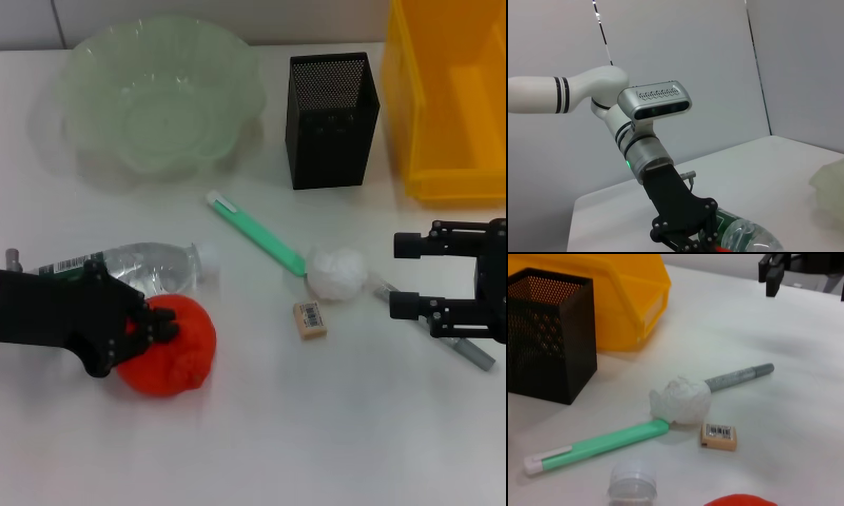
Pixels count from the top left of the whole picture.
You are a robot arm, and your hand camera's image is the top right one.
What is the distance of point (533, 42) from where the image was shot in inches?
30.40

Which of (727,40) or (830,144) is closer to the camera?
(830,144)

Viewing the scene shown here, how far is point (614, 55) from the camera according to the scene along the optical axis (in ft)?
2.696

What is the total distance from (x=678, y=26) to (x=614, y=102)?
40.3 cm

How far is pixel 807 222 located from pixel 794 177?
170 mm

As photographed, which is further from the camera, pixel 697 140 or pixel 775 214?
pixel 697 140

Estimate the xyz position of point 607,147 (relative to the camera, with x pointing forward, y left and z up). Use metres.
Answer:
(0.849, 0.192, -0.056)

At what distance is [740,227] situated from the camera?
0.392 meters

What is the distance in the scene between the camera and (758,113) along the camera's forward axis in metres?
0.943

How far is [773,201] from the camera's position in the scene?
56.4 centimetres

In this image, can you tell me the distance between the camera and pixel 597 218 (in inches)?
26.45

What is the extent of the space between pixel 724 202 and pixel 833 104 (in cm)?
31.9

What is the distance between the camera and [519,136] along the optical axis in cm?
79.0

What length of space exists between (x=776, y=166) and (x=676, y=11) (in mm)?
469

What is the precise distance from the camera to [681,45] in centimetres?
85.6

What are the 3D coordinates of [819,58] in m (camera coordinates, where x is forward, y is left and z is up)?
(0.681, -0.298, 0.146)

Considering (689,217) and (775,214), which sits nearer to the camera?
(689,217)

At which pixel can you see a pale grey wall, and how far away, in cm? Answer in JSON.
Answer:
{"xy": [681, 47], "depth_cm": 85.8}
